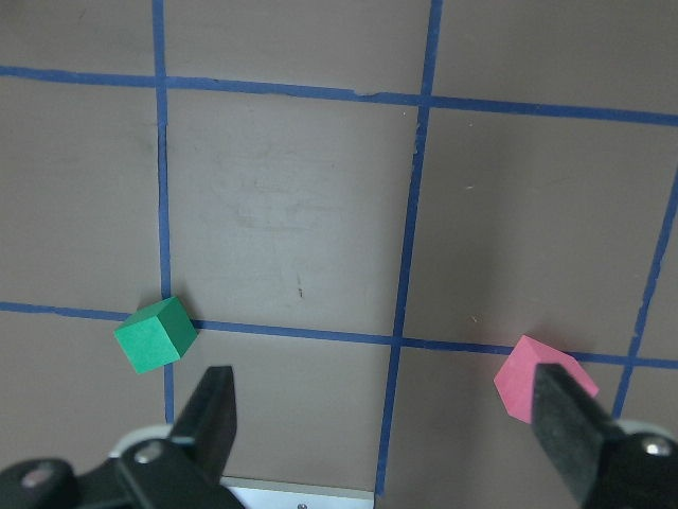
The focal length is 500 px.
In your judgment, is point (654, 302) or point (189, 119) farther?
point (654, 302)

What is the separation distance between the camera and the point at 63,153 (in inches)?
18.40

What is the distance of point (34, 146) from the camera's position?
0.467 m

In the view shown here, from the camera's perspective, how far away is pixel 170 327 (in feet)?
1.547

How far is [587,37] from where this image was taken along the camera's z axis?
1.380 ft

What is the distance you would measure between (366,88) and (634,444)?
0.389m

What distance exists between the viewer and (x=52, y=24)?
1.427ft

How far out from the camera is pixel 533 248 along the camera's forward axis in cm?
47.5

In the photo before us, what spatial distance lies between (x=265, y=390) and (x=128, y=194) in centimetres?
24.4

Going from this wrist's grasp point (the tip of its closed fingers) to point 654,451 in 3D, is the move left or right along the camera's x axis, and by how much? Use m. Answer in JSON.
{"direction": "right", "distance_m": 0.048}

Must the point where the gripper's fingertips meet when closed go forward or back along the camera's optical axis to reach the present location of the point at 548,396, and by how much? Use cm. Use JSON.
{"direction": "back", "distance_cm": 2.7}

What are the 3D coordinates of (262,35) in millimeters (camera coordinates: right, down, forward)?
(-74, -190, 431)

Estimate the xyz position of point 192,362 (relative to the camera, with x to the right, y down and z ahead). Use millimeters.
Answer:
(-165, 116, 526)

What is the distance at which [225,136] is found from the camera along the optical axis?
0.457 metres

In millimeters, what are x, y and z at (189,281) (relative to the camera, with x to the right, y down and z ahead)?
(-160, 29, 500)

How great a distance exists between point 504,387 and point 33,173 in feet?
1.648

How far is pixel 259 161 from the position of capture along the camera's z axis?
1.518ft

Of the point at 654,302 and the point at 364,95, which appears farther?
the point at 654,302

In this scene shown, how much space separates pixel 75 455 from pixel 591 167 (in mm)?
630

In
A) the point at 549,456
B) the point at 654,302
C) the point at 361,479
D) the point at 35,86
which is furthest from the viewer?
the point at 361,479

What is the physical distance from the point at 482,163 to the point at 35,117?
416mm

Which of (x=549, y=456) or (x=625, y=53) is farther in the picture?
(x=625, y=53)

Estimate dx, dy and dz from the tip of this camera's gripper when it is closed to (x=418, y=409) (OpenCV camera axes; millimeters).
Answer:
(65, 129, 372)

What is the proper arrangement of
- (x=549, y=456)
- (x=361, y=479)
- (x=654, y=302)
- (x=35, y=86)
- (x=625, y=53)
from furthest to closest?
(x=361, y=479) → (x=654, y=302) → (x=35, y=86) → (x=625, y=53) → (x=549, y=456)

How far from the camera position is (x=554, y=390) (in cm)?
12.8

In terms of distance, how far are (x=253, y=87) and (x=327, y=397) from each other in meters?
0.321

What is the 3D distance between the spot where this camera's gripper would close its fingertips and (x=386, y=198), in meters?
0.322
